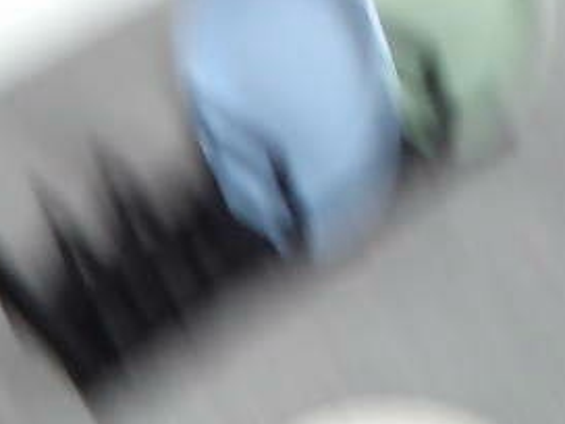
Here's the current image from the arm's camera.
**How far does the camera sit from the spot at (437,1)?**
72.1 centimetres

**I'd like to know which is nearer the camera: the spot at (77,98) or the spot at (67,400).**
the spot at (67,400)

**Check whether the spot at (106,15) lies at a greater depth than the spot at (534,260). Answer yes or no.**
yes

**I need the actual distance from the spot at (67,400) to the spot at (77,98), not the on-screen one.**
32.3 centimetres

